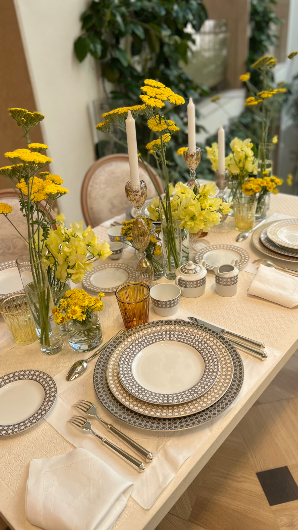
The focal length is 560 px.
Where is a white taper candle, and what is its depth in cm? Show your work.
Pixel: (132, 149)
Edges: (129, 110), (135, 185)
Apparent span = √((135 - 129)² + (185 - 110)²) = 75 px
Actual span ≈ 19.0 cm
Distance from the camera = focal length × actual span / apparent span = 560 × 19.0 / 75 = 141.9 cm
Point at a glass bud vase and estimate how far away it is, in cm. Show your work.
Pixel: (40, 304)
Edges: (27, 255), (53, 354)
Apparent span = √((53 - 27)² + (354 - 255)²) = 102 px
Actual span ≈ 23.6 cm
Distance from the camera = focal length × actual span / apparent span = 560 × 23.6 / 102 = 129.6 cm
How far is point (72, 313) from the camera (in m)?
1.240
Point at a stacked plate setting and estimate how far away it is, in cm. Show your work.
Pixel: (168, 375)
Edges: (94, 380), (242, 370)
Apparent span = √((242 - 94)² + (380 - 370)²) = 148 px
Actual span ≈ 32.5 cm
Distance from the camera = focal length × actual span / apparent span = 560 × 32.5 / 148 = 123.0 cm
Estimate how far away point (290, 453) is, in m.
1.695
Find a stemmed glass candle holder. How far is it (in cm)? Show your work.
Pixel: (140, 231)
Edges: (129, 181), (146, 284)
Apparent span = √((146 - 129)² + (284 - 181)²) = 104 px
Actual span ≈ 27.6 cm
Distance from the camera = focal length × actual span / apparent span = 560 × 27.6 / 104 = 148.6 cm
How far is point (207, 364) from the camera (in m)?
1.224
